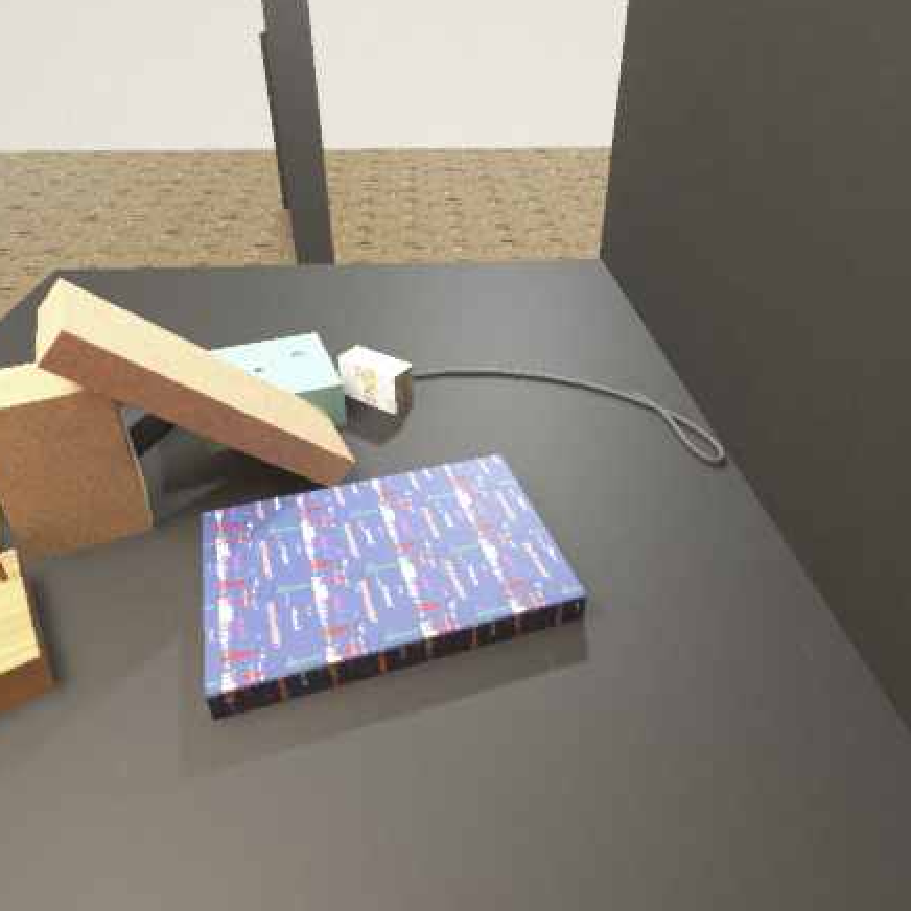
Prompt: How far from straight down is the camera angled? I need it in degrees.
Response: 53 deg.

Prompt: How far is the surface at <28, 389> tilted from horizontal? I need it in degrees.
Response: 1 deg.

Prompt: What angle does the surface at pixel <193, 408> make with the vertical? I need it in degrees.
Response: 0 deg.

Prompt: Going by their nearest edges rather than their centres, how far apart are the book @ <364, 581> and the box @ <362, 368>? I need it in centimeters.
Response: 12.3cm.

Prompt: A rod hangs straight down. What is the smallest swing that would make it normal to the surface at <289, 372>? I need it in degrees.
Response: 0 deg.

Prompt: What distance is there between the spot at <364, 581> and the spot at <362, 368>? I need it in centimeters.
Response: 27.0cm.

